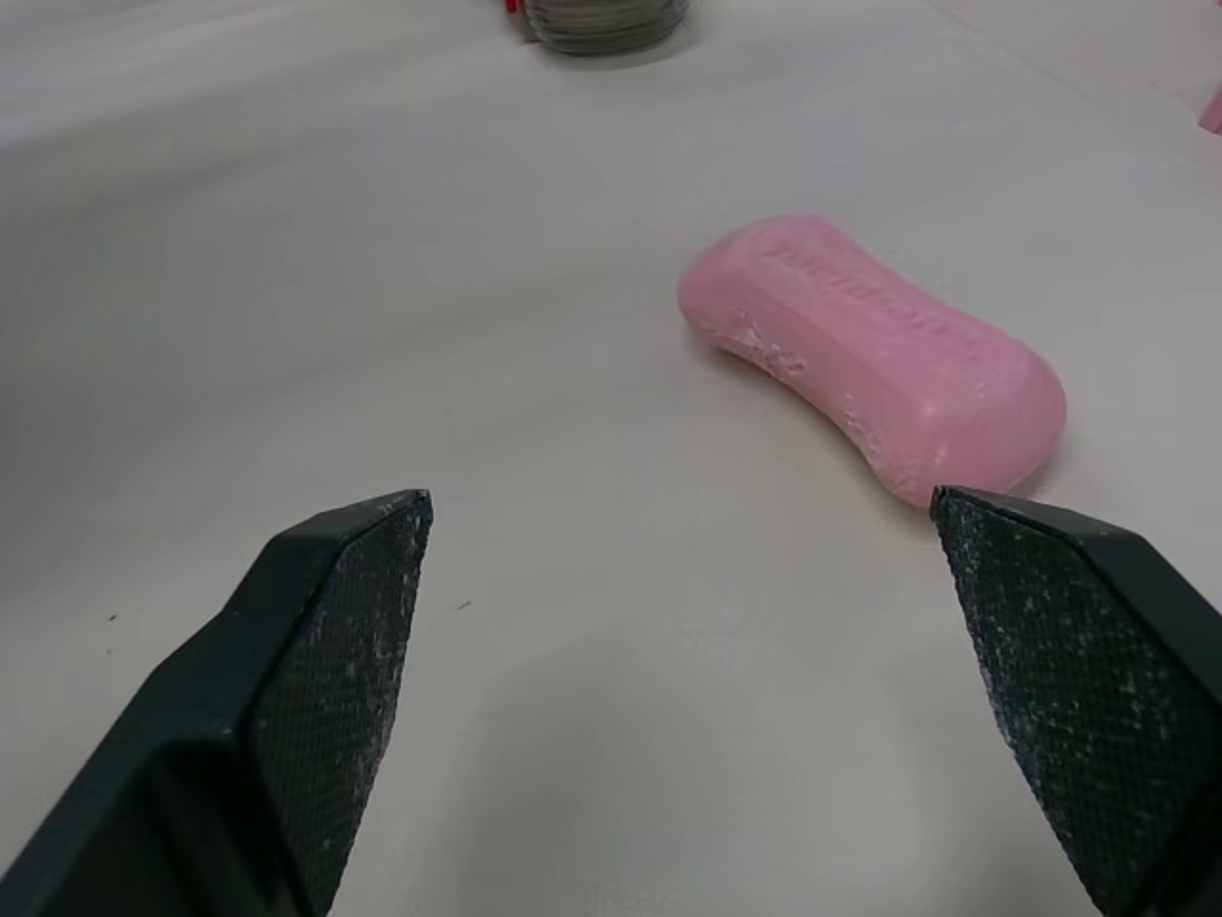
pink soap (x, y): x=869, y=352
